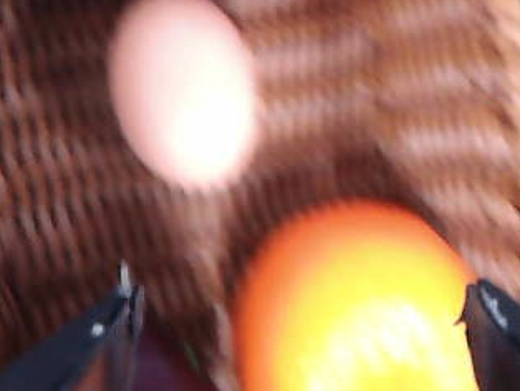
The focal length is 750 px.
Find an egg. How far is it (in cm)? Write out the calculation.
Location: (181, 60)
Endpoints: (112, 93), (254, 80)
Apparent size = sqrt((254 - 112)^2 + (93 - 80)^2) = 143 px
Real size ≈ 4.2 cm
Distance = focal length * real size / apparent size = 750 * 4.2 / 143 = 22.0 cm
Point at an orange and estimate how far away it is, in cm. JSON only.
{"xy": [350, 345], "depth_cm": 20.4}
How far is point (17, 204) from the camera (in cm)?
24.0
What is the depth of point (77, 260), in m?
0.244
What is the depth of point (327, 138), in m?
0.267
